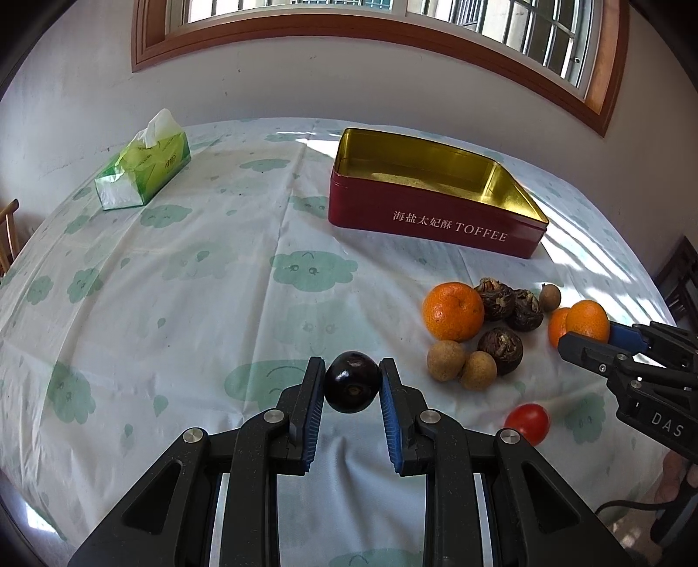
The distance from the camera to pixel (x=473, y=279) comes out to 9 in.
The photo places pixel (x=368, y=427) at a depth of 5 in.
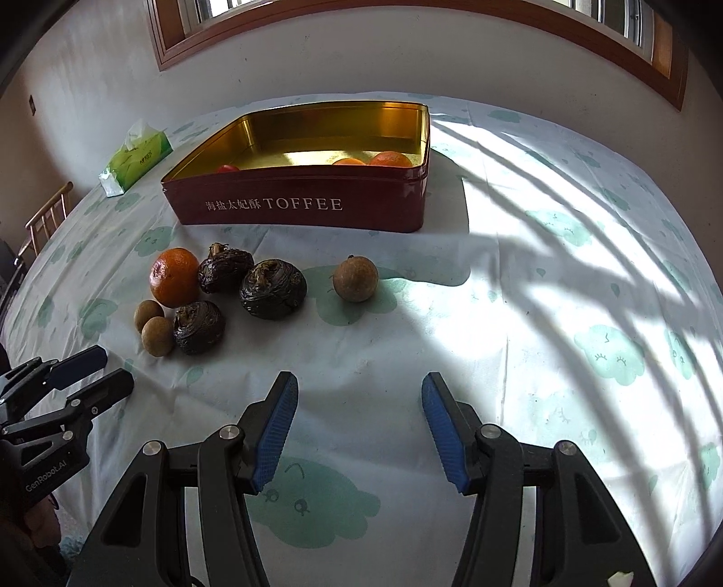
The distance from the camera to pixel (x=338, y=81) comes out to 20 in.
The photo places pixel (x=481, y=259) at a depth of 7 in.
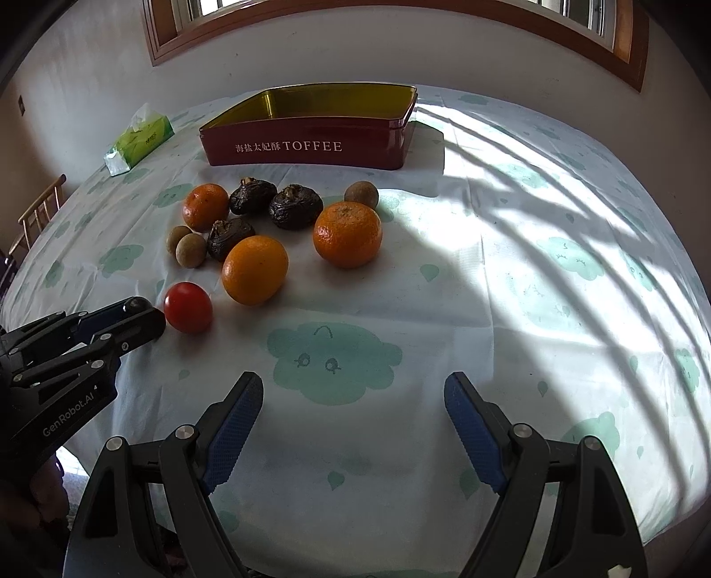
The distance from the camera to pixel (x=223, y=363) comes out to 5 in.
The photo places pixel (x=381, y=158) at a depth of 9 in.
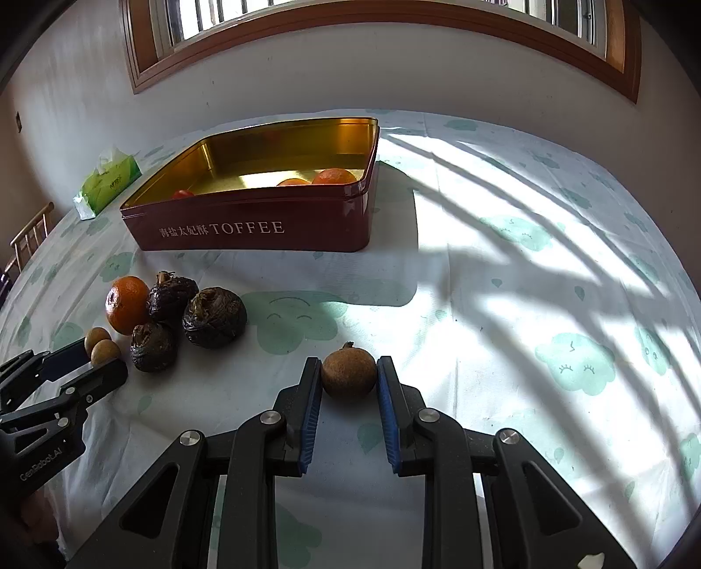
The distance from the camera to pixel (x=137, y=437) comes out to 4 in.
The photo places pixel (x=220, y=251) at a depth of 8 in.
